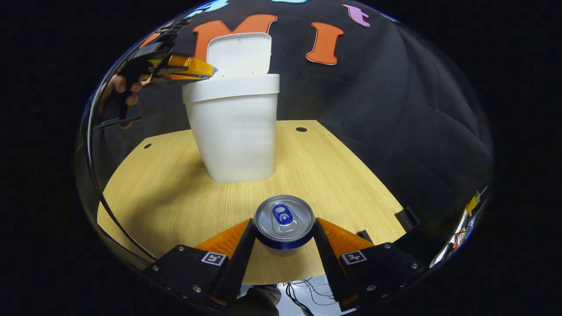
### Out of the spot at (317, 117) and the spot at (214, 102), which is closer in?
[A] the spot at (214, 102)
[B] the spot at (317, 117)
A

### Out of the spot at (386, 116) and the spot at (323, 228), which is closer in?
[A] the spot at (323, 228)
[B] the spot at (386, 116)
A

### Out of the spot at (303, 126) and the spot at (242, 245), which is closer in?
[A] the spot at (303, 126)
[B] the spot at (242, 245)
B

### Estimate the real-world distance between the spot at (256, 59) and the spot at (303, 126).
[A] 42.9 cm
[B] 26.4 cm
A

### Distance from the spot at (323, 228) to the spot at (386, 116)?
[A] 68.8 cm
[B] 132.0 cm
A

